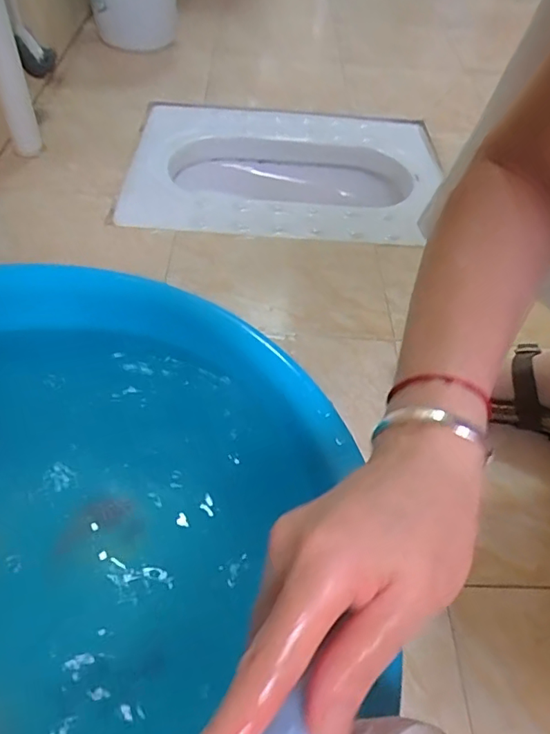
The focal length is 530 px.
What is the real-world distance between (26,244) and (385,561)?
28.64 inches

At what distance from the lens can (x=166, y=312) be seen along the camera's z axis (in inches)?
17.29

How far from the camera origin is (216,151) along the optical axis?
1007 mm

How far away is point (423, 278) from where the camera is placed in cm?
31.7

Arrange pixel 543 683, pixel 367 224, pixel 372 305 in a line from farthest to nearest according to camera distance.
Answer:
pixel 367 224
pixel 372 305
pixel 543 683

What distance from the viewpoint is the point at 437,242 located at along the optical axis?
1.076 feet

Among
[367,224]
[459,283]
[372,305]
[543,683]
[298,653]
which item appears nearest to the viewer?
[298,653]

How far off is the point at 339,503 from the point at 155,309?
0.28 meters

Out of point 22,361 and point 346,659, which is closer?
point 346,659

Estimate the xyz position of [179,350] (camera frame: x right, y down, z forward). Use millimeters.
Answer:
(-80, -14, 444)

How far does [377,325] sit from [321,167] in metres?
0.50

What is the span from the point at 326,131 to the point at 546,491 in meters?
0.79

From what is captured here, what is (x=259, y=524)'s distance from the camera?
395 millimetres

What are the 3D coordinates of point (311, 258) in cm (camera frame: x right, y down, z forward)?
(5.3, -15.8, 77.4)

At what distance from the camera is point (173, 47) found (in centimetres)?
110.5

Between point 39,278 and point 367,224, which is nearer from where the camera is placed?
point 39,278

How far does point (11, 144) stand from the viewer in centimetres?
84.1

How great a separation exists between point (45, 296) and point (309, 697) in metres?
0.38

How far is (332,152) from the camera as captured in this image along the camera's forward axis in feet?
3.43

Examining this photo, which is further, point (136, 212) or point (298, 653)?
point (136, 212)

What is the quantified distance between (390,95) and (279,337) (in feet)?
2.55

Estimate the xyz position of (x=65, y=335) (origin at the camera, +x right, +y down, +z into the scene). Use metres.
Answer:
(-0.181, -0.027, 0.459)

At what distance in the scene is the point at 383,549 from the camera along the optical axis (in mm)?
192
